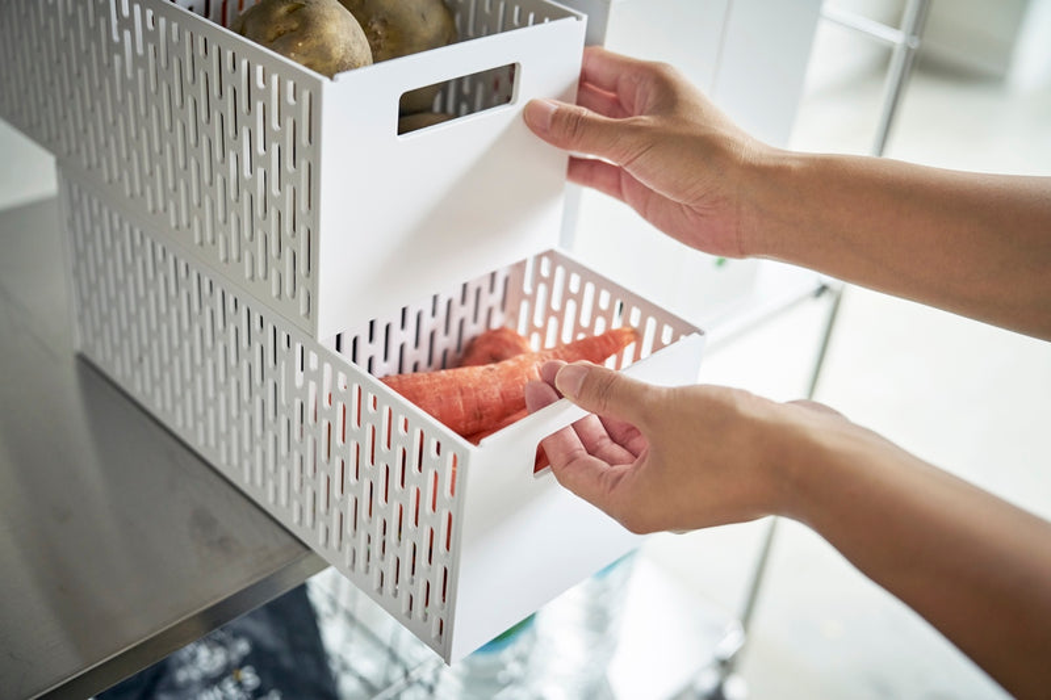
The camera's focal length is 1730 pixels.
Query: Find the true width of the lower white basket at (361, 430).
Result: approx. 13.9 centimetres
